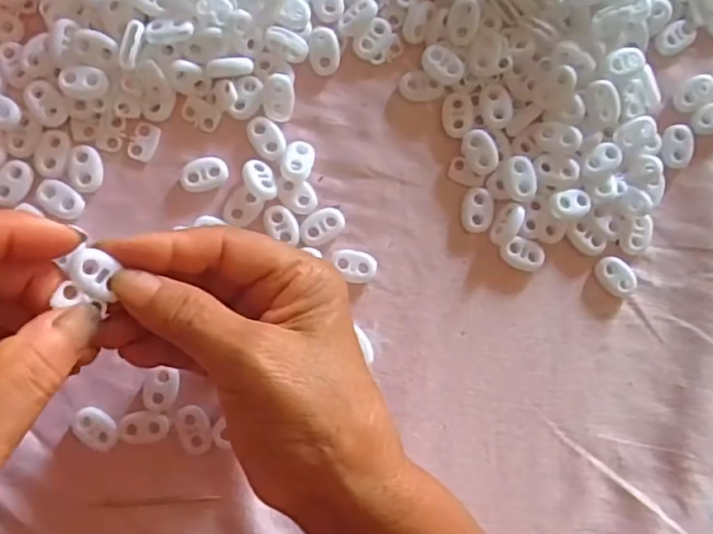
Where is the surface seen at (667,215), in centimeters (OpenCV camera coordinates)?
(16.0, -2.7, 32.9)

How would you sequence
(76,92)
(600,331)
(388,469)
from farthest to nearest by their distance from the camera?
(600,331) > (76,92) > (388,469)

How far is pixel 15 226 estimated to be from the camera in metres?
0.20

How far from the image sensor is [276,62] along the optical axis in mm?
313

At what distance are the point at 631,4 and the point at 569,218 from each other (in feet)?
0.34

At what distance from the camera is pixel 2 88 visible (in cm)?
30.2

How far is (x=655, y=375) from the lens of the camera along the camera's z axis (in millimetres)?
323

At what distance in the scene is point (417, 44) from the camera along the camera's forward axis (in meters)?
0.32

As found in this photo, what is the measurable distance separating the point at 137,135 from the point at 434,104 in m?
0.15

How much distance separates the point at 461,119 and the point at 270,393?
17.4 cm

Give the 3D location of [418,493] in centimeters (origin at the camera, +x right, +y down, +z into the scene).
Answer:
(2.3, 8.4, 23.7)

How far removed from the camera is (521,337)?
320 millimetres

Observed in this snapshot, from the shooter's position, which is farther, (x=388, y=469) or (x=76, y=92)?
(x=76, y=92)

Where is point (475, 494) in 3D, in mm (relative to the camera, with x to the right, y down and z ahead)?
(58, 111, 312)

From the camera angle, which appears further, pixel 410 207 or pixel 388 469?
pixel 410 207

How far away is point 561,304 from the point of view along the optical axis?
1.057ft

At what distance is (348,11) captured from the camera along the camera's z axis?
0.32 meters

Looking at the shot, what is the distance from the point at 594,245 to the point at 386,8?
0.521 feet

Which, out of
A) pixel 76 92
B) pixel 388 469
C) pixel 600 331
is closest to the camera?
pixel 388 469

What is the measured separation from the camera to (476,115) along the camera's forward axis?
31.9cm

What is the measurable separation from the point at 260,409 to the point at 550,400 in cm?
16.4

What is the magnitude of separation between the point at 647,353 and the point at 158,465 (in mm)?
245
